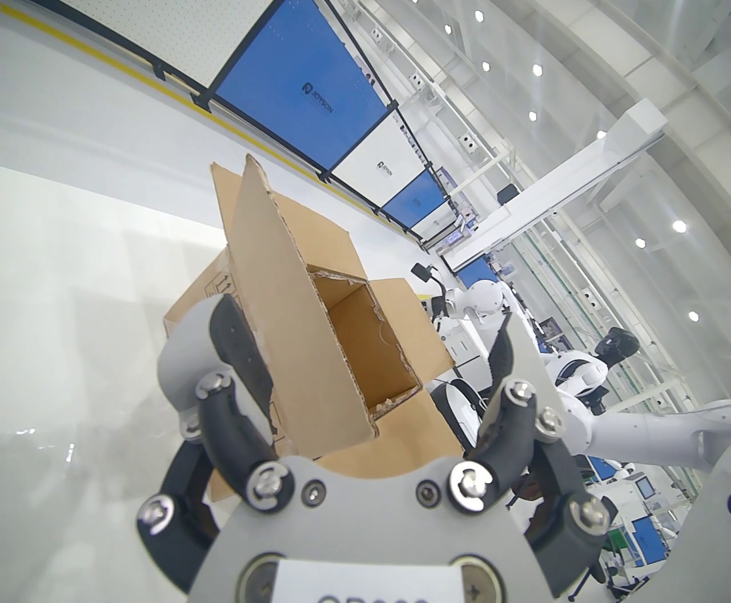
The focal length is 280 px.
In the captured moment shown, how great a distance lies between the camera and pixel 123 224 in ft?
1.23

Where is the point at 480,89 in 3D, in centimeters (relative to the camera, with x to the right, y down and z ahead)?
(266.1, -528.6, 653.7)

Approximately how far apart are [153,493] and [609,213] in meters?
8.57

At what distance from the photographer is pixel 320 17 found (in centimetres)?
179.4

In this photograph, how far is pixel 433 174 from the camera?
13.491 ft

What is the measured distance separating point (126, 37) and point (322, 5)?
125.7 cm

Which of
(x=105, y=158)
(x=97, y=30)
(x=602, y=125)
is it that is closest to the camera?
(x=105, y=158)

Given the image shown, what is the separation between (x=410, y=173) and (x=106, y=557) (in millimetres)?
4251

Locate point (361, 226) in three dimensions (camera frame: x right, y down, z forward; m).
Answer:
(-0.140, -0.959, 3.479)

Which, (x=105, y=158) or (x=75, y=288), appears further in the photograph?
(x=105, y=158)

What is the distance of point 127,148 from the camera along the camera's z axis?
1.23 meters

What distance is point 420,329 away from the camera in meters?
0.59

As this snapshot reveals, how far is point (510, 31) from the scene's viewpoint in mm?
5697

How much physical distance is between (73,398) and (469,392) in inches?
86.93

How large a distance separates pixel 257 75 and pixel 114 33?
0.88 m

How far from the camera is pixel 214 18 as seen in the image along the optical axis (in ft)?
5.07

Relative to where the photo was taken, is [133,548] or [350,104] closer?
[133,548]

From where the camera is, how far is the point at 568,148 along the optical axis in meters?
5.88

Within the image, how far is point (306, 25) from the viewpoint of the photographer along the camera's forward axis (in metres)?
1.81

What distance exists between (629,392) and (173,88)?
9404 mm

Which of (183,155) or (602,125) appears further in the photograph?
(602,125)

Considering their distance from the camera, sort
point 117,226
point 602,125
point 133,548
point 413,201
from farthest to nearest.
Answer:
point 602,125 → point 413,201 → point 117,226 → point 133,548

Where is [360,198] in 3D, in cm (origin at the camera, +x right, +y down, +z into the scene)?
(-16.8, -148.2, 390.4)
